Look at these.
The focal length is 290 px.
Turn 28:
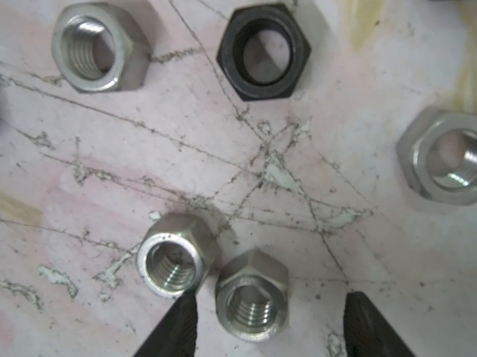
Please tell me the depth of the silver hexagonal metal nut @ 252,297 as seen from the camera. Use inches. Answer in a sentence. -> I'd estimate 4.1 inches.
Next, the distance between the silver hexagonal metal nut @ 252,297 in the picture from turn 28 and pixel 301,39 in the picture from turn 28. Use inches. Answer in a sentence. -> I'd say 3.2 inches.
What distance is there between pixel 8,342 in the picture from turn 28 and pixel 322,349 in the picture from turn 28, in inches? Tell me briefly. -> Somewhere around 5.2 inches.
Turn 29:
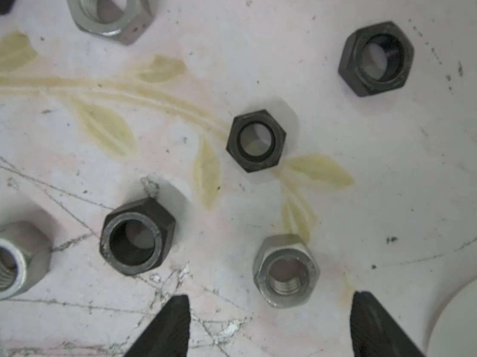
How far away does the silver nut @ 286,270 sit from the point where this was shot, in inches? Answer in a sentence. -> It's 4.9 inches away.
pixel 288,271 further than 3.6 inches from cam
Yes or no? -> Yes.
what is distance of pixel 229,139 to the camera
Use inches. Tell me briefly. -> Estimated at 4.2 inches.
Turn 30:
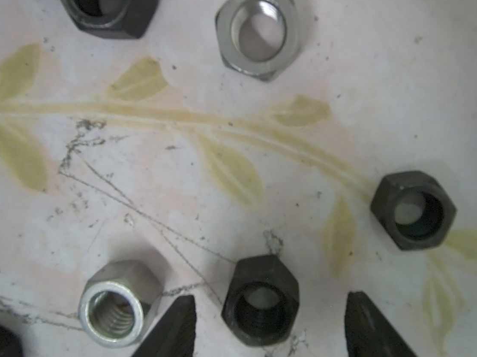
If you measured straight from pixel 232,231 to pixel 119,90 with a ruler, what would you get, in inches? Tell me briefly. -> approx 2.5 inches
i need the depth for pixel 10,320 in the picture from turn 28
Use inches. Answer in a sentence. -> I'd say 5.4 inches.
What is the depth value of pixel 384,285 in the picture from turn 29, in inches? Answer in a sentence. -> I'd estimate 5.0 inches.
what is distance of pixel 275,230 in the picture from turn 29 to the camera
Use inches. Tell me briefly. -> Roughly 4.9 inches from the viewpoint.
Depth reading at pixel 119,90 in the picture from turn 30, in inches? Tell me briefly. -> Estimated at 4.1 inches.
